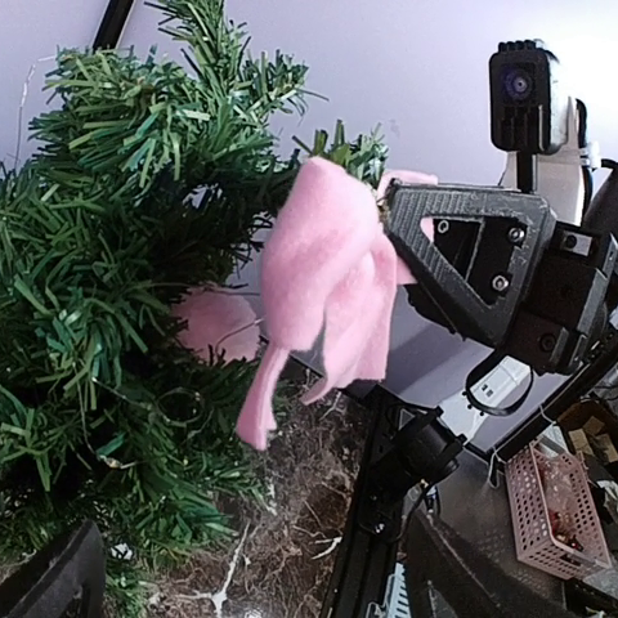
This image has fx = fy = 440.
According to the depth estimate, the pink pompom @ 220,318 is 8.6 in from the camera.
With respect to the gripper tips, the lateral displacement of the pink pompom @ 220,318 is 0.6 in left.
